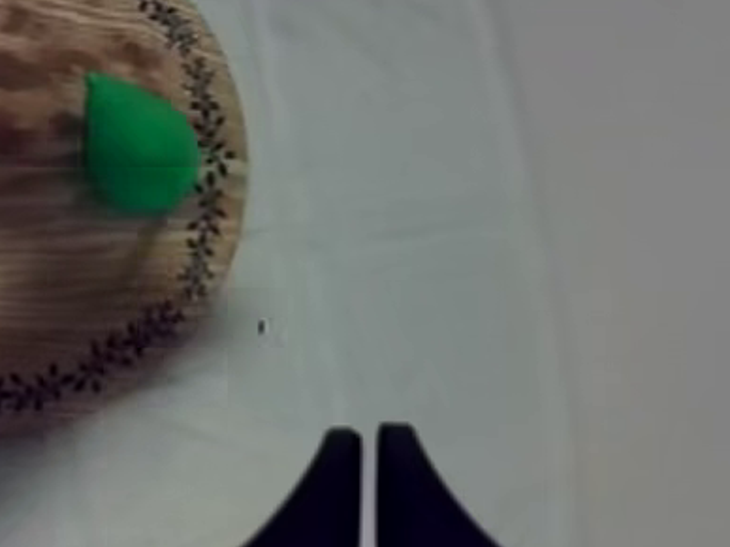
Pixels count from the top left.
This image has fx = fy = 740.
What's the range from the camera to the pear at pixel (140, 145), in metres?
0.360
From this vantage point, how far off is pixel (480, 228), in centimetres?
53.3
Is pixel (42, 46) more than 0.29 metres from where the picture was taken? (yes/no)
yes
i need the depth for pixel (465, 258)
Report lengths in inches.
20.6
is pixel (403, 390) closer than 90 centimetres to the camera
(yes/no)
yes
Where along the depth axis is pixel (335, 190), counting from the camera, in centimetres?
47.6
